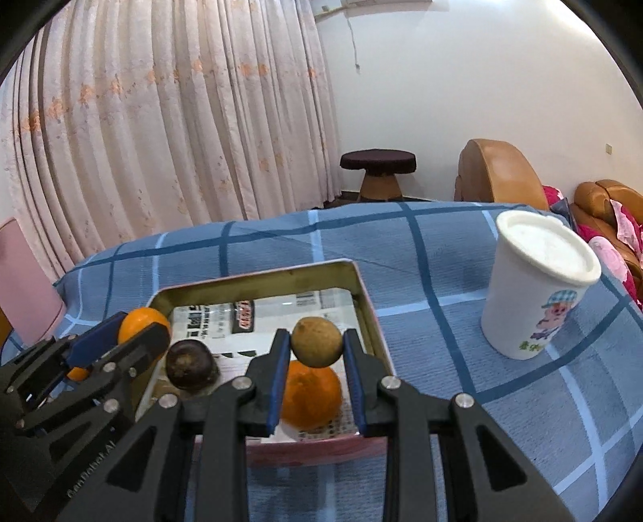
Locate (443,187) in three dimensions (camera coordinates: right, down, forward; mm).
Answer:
(1252, -852, 2047)

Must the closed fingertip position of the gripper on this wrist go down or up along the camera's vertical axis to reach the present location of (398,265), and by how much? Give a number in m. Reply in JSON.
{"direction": "up", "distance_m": 0.046}

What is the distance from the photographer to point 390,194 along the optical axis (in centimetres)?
185.3

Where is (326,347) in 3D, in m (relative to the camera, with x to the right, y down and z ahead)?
(0.006, 0.033, 0.110)

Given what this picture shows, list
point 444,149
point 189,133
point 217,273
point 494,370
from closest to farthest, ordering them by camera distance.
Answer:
point 494,370, point 217,273, point 189,133, point 444,149

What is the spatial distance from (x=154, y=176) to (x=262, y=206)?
0.789 metres

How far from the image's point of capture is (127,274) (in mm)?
279

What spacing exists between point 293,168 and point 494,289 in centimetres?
188.5

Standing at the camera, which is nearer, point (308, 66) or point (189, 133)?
point (189, 133)

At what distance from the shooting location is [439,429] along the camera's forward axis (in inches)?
2.42

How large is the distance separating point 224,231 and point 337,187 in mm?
2304

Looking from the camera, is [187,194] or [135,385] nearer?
[135,385]

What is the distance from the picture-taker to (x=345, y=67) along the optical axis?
1.697 m

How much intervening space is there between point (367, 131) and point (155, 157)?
1.909 m

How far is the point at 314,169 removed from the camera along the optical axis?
2028mm

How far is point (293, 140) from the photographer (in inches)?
68.54

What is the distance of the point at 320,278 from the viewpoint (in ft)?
0.746

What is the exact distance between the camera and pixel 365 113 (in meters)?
1.943

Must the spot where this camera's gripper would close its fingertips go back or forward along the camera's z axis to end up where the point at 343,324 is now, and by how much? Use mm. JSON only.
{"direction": "forward", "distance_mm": 83}

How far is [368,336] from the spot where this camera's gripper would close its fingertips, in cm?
7.5

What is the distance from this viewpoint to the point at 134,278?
277mm

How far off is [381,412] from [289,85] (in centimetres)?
210.2

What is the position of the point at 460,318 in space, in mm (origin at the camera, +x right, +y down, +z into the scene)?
(134, 40, 195)

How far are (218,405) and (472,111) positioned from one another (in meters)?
2.455

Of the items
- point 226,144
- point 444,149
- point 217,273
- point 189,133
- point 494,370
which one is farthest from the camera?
point 444,149

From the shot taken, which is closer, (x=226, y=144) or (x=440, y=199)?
(x=226, y=144)

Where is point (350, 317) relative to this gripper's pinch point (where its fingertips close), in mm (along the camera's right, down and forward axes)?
(32, 2, 89)
